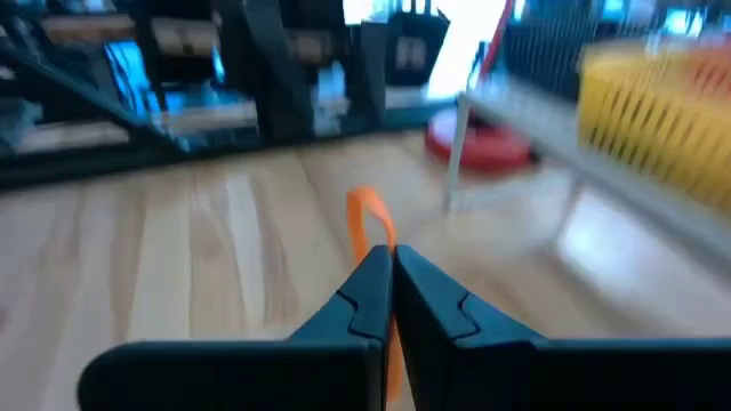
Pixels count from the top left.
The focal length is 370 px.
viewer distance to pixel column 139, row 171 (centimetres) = 47
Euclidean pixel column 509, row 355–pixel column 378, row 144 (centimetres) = 51
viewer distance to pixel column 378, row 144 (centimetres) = 55
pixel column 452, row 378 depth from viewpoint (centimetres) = 6
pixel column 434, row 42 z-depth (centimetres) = 25
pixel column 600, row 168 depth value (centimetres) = 23
